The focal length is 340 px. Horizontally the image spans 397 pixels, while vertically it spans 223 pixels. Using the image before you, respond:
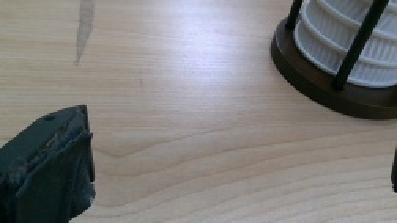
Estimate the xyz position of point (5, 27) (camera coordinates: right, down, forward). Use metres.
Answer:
(-0.118, -0.052, 0.212)

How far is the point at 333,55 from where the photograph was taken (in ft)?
0.669

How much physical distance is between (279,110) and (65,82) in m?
0.120

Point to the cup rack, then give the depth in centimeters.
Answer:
[347,88], 20.3 centimeters

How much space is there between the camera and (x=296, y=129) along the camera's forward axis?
0.188m

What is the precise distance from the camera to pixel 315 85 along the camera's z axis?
20.2 cm

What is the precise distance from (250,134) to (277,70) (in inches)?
2.55

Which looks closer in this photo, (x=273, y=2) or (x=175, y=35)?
(x=175, y=35)

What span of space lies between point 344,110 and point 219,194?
10.0cm

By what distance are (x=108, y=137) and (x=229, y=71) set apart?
0.090 meters

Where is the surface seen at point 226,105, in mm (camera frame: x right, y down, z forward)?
(16, -3, 192)

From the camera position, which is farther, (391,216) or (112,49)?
(112,49)

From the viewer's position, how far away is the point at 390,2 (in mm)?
172

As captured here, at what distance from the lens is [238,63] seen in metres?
0.224

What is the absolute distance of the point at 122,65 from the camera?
203 millimetres

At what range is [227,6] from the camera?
27.7cm

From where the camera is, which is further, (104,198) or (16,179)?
(104,198)

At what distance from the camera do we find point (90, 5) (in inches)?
9.67
